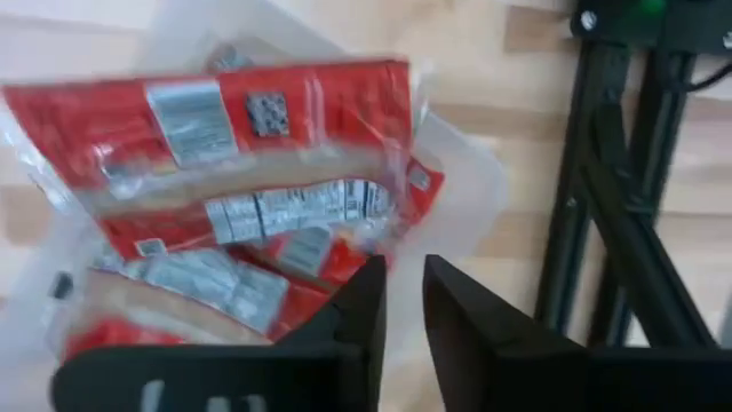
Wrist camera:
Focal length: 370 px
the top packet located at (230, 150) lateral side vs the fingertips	left
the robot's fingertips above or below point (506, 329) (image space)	above
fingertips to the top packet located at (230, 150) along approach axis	6.0 cm
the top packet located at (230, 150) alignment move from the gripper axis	6.9 cm left / 2.3 cm up
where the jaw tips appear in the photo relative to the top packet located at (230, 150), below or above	below
